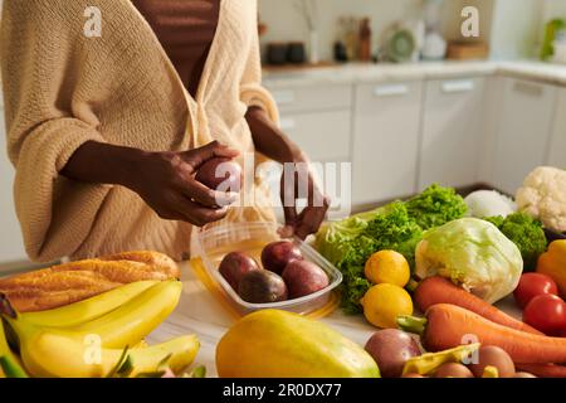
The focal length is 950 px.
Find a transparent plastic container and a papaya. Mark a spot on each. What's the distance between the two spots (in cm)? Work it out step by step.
Transparent plastic container: at (253, 248), depth ≈ 127.8 cm
Papaya: at (289, 349), depth ≈ 93.9 cm
Difference in the image plane ≈ 9.5 cm
Depth difference = 127.8 - 93.9 = 33.9 cm
Straight-line distance = √(difference in the image plane² + depth difference²) = √(9.5² + 33.9²) = 35.2 cm
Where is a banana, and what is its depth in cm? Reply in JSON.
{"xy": [102, 359], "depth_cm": 93.5}
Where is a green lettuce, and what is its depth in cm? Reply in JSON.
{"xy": [382, 236], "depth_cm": 120.7}
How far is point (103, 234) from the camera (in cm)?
130.4
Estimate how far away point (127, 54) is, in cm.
122.0
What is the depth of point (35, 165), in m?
1.19
